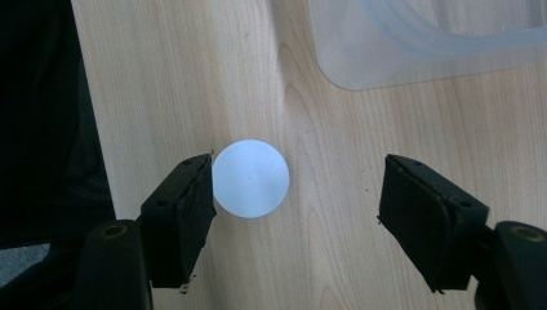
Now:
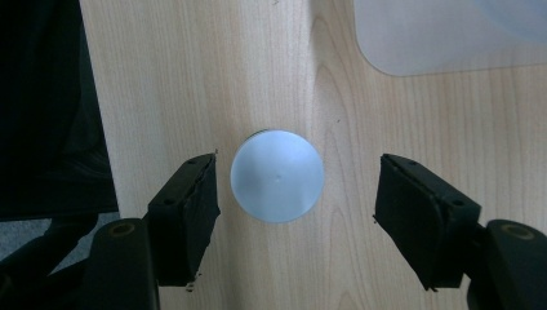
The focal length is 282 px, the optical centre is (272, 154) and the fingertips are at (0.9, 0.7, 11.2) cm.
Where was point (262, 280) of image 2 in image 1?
[249, 279]
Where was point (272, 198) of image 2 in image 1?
[248, 196]
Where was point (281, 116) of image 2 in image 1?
[257, 130]
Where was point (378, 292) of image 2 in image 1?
[356, 284]
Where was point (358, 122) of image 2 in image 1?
[324, 131]
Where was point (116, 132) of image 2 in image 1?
[113, 152]
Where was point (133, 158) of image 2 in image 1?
[128, 174]
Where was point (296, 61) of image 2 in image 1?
[266, 83]
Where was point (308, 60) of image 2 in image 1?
[277, 81]
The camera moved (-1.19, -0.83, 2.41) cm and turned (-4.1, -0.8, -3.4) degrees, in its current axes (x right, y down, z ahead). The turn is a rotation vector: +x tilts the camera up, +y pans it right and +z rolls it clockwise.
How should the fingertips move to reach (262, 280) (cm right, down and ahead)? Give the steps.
In image 1: (249, 279)
Lens distortion: small
With the camera's turn undone = (249, 279) rotated by (4.1, 0.8, 3.4) degrees = (247, 254)
Parallax in y = 254 - 280 = -26 px
Pixels from centre = 254 - 154 = 100 px
Depth = (focal length × move down - pixels from centre × move ahead) / parallax = (282 × (-0.83) - 100 × 2.41) / (-26) = (-234.06 - 241) / (-26) = -475.06 / (-26) = 18.3 cm
Right of the camera = (x - centre x) × depth / focal length = (262 - 272) × 18.3 / 282 = -0.6 cm
Down from the camera = (y - centre y) × depth / focal length = (280 - 154) × 18.3 / 282 = 8.2 cm
Offset = (right, down, depth) - fingertips = (-0.6, 8.2, 18.3) - (0.9, 0.7, 11.2) = (-1.5, 7.5, 7.1) cm
If I closed now, would that point be between the fingertips? no
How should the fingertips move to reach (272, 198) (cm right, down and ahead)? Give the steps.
In image 1: (248, 196)
Lens distortion: small
With the camera's turn undone = (248, 196) rotated by (4.1, 0.8, 3.4) degrees = (250, 174)
Parallax in y = 174 - 198 = -24 px
Pixels from centre = 174 - 154 = 20 px
Depth = (focal length × move down - pixels from centre × move ahead) / parallax = (282 × (-0.83) - 20 × 2.41) / (-24) = (-234.06 - 48.2) / (-24) = -282.26 / (-24) = 11.8 cm
Right of the camera = (x - centre x) × depth / focal length = (272 - 272) × 11.8 / 282 = 0.0 cm
Down from the camera = (y - centre y) × depth / focal length = (198 - 154) × 11.8 / 282 = 1.8 cm
Offset = (right, down, depth) - fingertips = (0.0, 1.8, 11.8) - (0.9, 0.7, 11.2) = (-0.9, 1.1, 0.6) cm
If I closed now, would that point be between the fingertips? maybe
